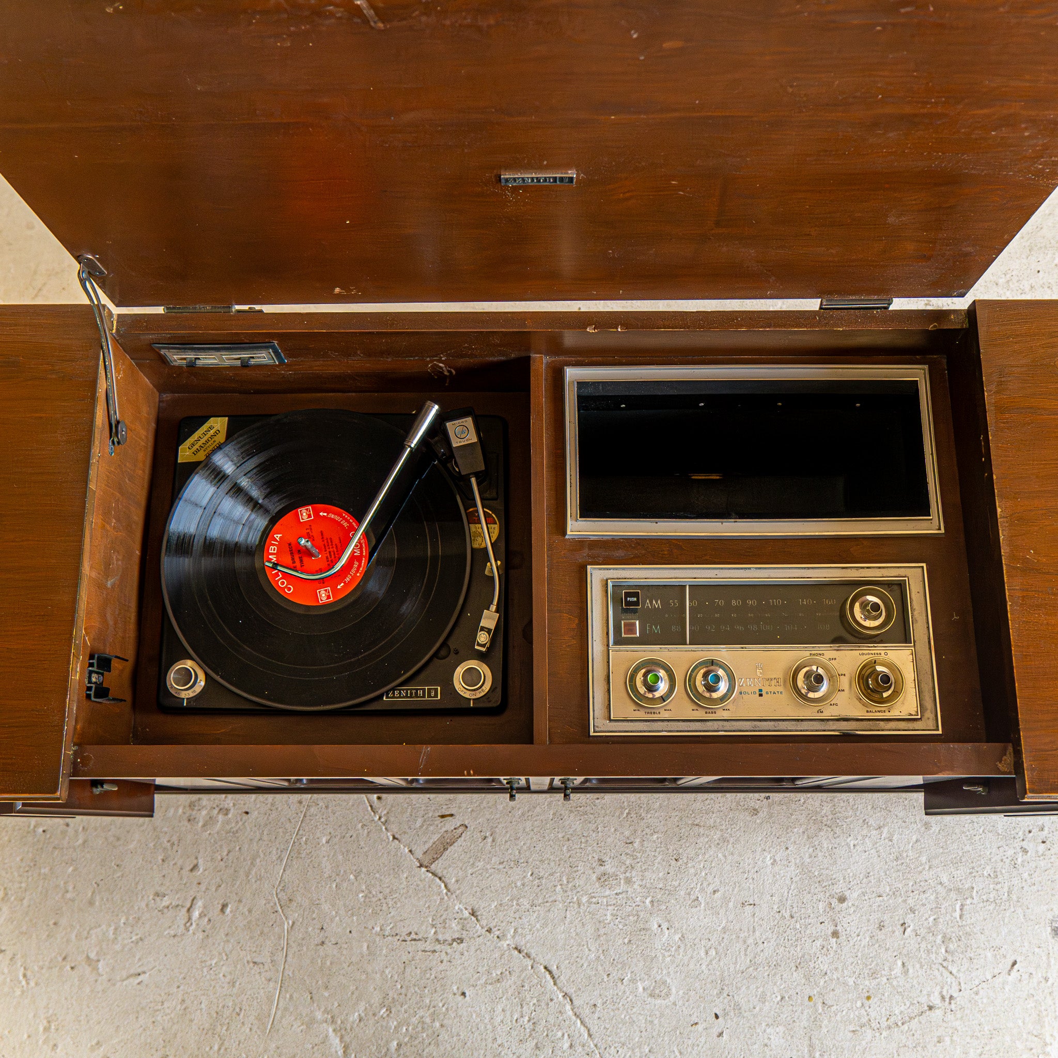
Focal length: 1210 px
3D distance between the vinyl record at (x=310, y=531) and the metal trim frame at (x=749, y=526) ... 429 mm.
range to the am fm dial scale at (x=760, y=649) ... 1130 mm.
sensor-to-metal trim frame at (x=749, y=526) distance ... 1160 mm.
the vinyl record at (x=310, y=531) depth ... 1192 mm.
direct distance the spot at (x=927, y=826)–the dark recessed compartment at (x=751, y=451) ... 462 mm.
